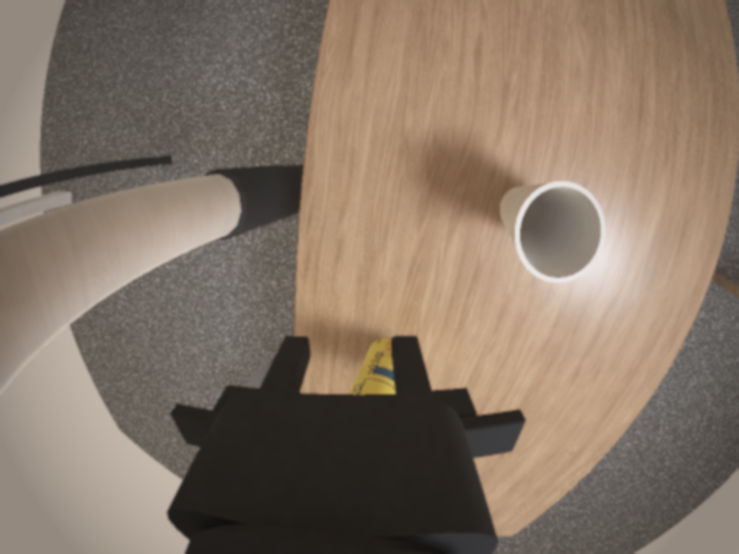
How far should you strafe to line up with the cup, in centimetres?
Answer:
right: 16.9
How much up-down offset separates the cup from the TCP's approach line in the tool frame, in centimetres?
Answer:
up: 3.9
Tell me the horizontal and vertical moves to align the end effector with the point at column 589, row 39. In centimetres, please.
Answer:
right: 23.3, up: 24.6
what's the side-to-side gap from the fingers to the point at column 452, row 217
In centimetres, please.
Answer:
right: 8.9
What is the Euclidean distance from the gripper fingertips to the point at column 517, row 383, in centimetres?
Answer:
29.7
